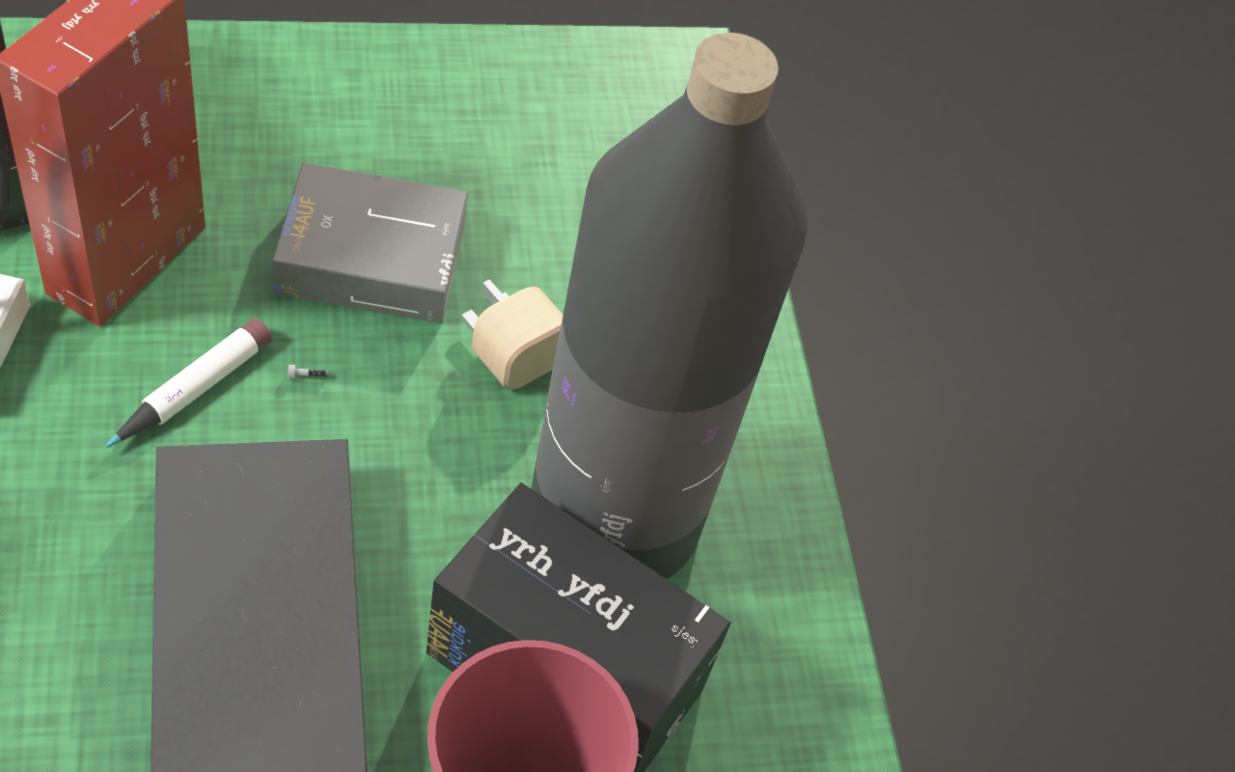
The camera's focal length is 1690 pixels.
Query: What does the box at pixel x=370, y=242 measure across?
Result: About 92 millimetres, judging by the image.
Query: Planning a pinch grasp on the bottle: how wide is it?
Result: Probably around 85 millimetres.
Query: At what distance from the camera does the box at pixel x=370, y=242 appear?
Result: 889 millimetres.
